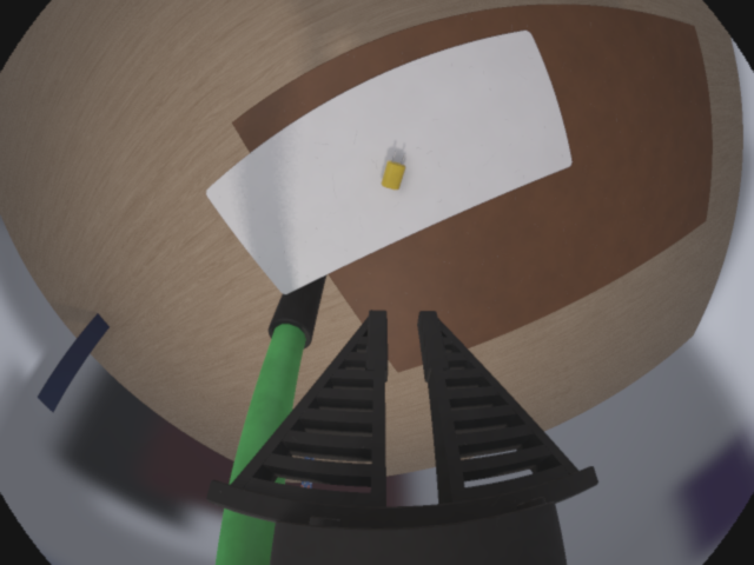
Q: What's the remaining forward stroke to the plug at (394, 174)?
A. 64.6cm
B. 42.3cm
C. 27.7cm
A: C
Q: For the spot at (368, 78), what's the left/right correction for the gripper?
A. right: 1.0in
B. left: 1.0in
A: B
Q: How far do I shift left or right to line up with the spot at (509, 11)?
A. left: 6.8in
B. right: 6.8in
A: B
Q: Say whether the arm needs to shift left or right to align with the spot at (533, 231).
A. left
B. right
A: B
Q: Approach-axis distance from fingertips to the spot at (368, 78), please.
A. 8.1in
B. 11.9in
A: B
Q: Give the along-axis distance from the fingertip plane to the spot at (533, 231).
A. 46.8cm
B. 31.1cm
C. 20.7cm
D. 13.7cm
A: B
